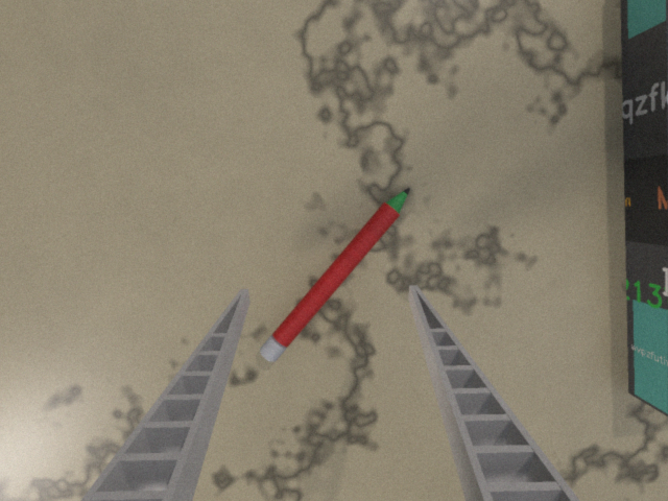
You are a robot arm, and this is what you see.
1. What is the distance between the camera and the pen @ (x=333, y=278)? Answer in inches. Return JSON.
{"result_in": 6.9}
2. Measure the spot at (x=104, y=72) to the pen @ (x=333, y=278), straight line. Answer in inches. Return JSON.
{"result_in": 5.0}
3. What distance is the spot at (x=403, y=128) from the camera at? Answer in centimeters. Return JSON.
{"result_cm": 17.8}
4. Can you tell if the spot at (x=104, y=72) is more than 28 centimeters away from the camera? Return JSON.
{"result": false}
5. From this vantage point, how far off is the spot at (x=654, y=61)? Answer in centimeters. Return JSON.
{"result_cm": 16.4}
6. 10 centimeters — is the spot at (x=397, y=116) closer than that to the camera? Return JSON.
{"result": false}
